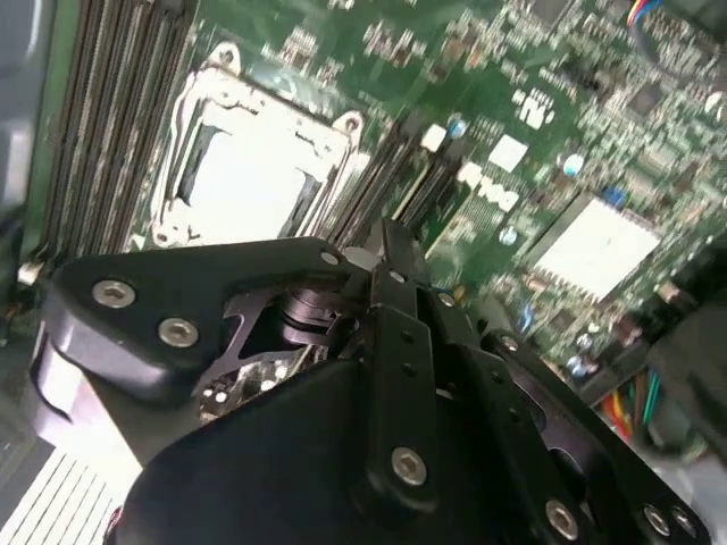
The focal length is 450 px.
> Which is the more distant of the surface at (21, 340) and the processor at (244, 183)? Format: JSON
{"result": "surface at (21, 340)"}
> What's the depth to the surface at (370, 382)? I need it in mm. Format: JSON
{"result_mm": 78}
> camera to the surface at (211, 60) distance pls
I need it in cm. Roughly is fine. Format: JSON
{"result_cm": 18}
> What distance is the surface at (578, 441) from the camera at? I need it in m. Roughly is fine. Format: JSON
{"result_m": 0.10}
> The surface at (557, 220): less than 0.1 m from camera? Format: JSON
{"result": false}
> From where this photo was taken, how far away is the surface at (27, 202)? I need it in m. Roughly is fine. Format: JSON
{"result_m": 0.21}
